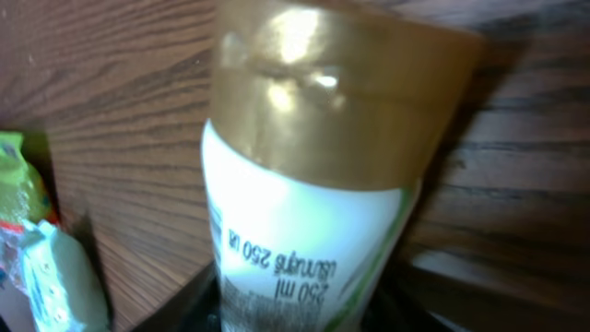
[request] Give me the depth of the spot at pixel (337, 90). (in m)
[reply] Approximately 0.055m.
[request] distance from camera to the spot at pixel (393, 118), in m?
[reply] Approximately 0.058m.
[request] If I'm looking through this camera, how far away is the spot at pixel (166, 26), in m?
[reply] Approximately 0.129m.
